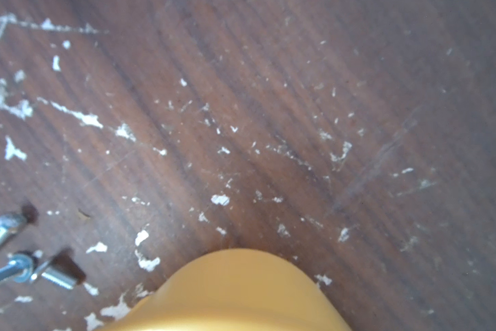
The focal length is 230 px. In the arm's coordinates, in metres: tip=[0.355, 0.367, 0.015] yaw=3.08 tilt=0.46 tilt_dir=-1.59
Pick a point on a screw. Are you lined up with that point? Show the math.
Screw: at (10, 223)
Where the gripper would land: (252, 292)
Gap right in the image ≈ -0.103 m
Gap up in the image ≈ 0.029 m
Image right, in the arm's axes = (cos(yaw), sin(yaw)) = (cos(3.08), sin(3.08)) = (-0.998, 0.062)
Image up, in the arm's axes = (-sin(yaw), cos(yaw)) = (-0.062, -0.998)
Move = gap right · image right + gap up · image up = -0.103 · (-0.998, 0.062) + 0.029 · (-0.062, -0.998) = (0.101, -0.035) m
Goal = tip + move = (0.355, 0.367) + (0.101, -0.035) = (0.456, 0.332) m
Distance to move = √(0.101² + (-0.035)²) = 0.107 m
Lined up (within 0.02 m)? 0.107 ≥ 0.02, so no
